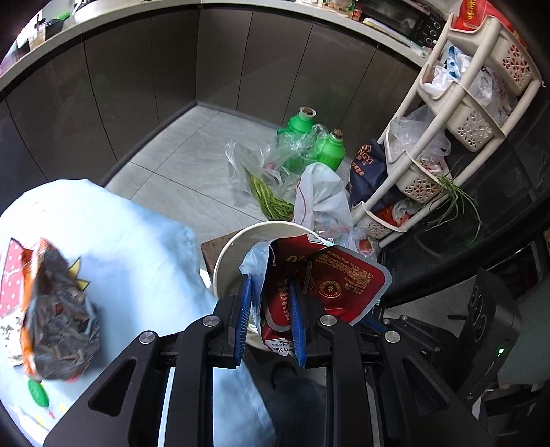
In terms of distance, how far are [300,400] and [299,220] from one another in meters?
0.617

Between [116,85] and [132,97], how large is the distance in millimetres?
134

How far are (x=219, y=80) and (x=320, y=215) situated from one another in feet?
3.258

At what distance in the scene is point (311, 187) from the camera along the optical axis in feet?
2.457

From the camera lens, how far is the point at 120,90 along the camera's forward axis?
578mm

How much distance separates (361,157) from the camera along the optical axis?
2.538ft

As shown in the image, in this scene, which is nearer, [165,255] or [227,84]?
[165,255]

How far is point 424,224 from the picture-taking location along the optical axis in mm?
657

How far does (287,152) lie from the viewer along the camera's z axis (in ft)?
2.514

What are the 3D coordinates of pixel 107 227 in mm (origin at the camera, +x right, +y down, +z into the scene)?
(-172, -4, 175)

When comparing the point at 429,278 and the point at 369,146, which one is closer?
the point at 429,278

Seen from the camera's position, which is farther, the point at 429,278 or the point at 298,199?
the point at 298,199

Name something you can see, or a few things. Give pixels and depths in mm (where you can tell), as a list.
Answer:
- red packet (330, 278): 112 mm
- orange bag (58, 312)

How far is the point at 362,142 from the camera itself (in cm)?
102.2

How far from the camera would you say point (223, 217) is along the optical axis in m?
0.866

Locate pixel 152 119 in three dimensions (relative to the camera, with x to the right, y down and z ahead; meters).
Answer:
(-0.643, -0.605, 0.901)

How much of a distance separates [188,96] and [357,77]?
996 millimetres

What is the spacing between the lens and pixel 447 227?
0.530 metres
